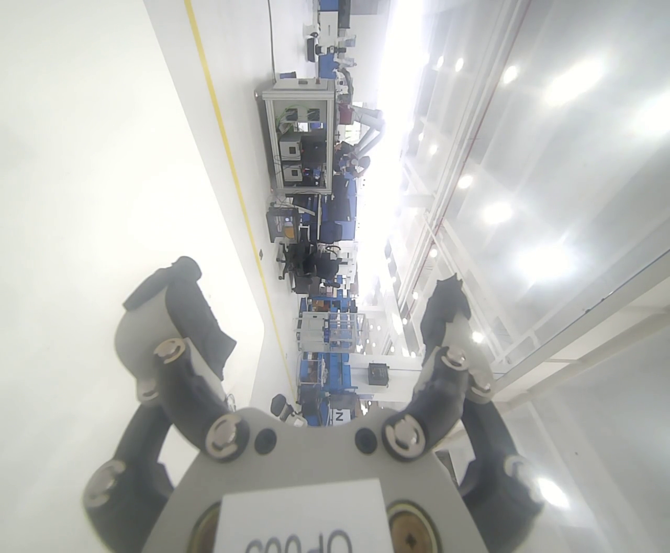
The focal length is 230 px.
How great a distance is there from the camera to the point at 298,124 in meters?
3.242

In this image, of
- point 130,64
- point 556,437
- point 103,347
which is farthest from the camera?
point 556,437

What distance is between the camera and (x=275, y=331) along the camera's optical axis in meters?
3.963

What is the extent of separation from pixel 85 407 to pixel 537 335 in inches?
164.27

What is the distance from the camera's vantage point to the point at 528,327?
3164 millimetres

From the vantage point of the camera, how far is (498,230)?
12.015ft

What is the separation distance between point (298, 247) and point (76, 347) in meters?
4.177

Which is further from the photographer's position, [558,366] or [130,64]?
[558,366]

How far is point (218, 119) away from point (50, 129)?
211.8 centimetres

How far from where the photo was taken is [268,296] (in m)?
3.497

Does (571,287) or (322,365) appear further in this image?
(322,365)

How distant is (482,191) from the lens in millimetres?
3994

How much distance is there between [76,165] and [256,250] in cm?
273.8

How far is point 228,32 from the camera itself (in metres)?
2.034

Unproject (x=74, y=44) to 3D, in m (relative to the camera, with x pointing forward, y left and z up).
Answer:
(0.236, 0.251, 0.233)

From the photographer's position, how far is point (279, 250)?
4191 millimetres

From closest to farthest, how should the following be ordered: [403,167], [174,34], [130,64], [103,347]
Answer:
[103,347] → [130,64] → [174,34] → [403,167]

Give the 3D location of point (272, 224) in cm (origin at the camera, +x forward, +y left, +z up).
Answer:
(340.0, 72.8, 72.4)

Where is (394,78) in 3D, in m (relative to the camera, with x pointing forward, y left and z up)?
(5.299, -1.652, 4.441)

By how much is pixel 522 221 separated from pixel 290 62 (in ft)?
14.956

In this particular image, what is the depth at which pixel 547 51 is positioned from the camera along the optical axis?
2952 mm

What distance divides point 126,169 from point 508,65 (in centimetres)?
534.6

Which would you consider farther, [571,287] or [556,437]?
[556,437]
